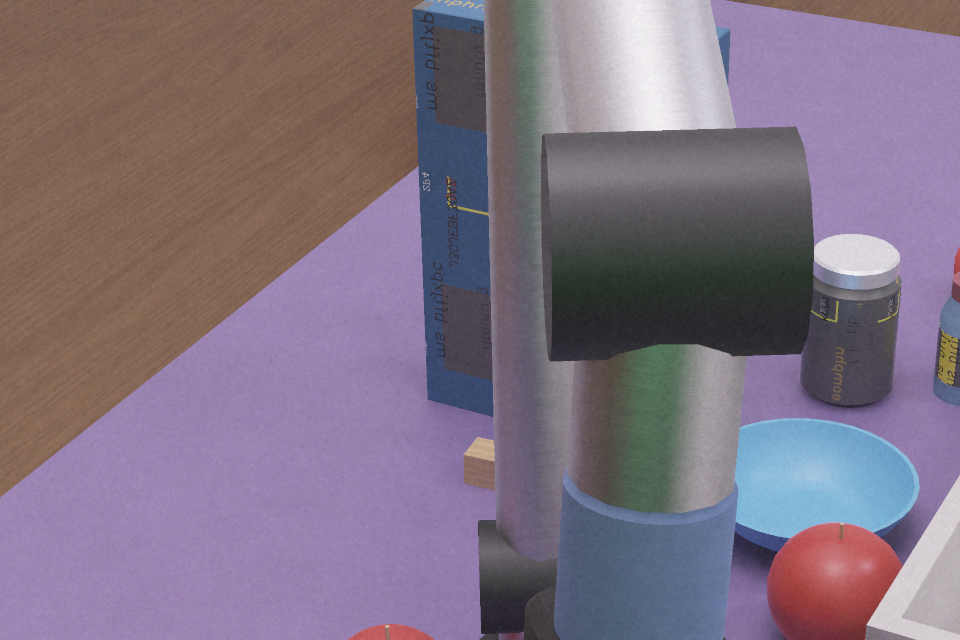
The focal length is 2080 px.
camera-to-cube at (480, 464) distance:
1.39 meters
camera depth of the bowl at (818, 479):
1.38 meters
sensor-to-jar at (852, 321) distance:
1.44 meters
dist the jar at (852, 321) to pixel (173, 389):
0.49 meters
